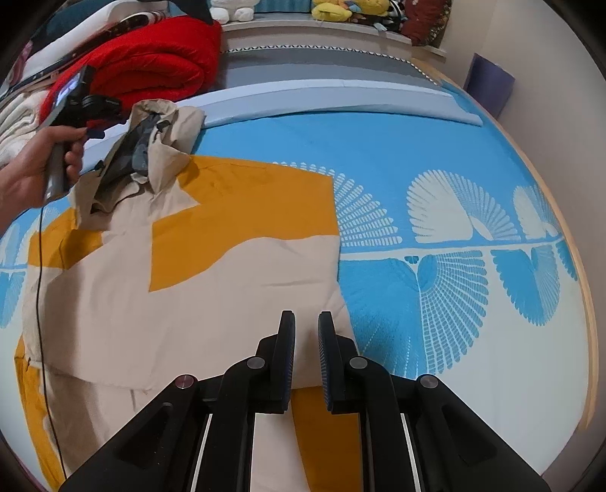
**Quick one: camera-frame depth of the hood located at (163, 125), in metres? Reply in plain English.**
The depth at the hood located at (163, 125) is 0.26 m.

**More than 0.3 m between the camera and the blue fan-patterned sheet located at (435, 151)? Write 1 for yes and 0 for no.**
1

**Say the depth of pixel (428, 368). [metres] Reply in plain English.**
Pixel (428, 368) sits 0.21 m from the camera.

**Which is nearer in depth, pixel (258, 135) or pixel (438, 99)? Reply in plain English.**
Between pixel (258, 135) and pixel (438, 99), the lens is nearest to pixel (258, 135).

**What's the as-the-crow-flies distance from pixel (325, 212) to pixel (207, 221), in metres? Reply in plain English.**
Measured point to point, pixel (325, 212) and pixel (207, 221) are 0.14 m apart.

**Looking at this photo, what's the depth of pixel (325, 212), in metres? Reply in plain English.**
The range from the camera to pixel (325, 212) is 0.28 m.

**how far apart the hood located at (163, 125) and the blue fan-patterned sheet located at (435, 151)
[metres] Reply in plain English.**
Between the hood located at (163, 125) and the blue fan-patterned sheet located at (435, 151), the distance is 0.48 m.

